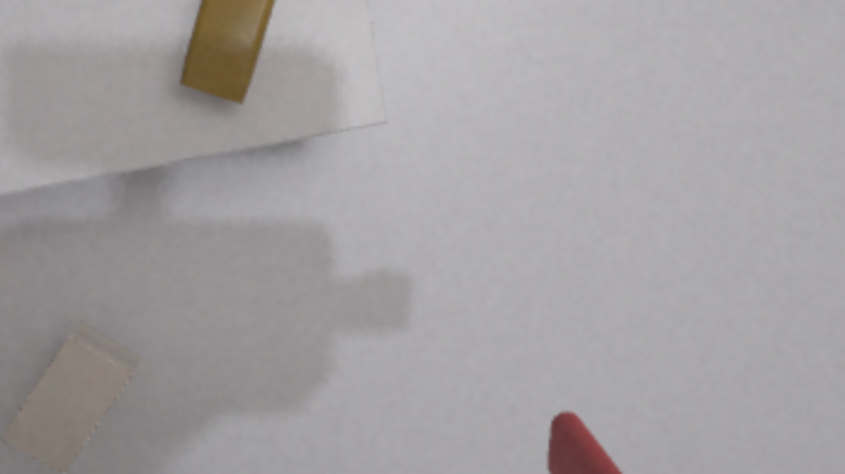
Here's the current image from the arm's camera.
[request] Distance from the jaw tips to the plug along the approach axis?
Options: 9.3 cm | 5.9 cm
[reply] 5.9 cm
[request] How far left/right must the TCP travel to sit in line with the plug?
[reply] 0.5 cm left
